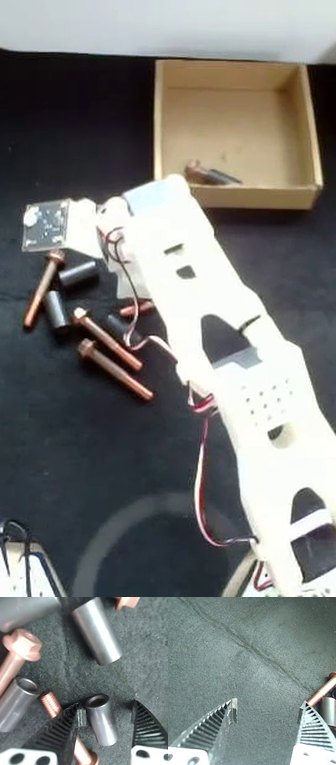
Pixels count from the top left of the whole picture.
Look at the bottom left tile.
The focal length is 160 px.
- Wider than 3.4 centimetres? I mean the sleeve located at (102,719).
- no
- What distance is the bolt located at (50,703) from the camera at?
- 11.8 centimetres
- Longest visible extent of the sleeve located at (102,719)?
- 4.4 centimetres
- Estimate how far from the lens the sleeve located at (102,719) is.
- 12.5 centimetres
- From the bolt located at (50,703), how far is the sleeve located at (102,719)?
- 4.2 centimetres
